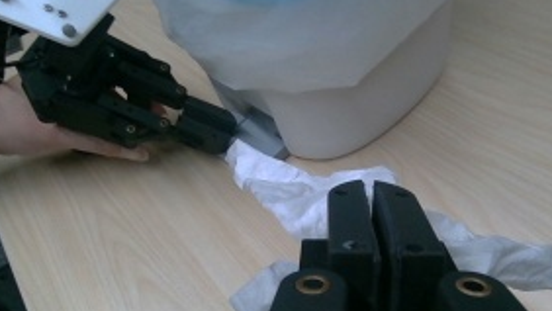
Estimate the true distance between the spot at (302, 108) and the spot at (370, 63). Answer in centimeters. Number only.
5
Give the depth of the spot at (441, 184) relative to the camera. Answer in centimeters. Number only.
28
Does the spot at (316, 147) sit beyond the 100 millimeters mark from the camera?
yes
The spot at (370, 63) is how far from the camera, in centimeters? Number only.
24
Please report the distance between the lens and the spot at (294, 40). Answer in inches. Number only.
9
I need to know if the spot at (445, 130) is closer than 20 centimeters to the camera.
no
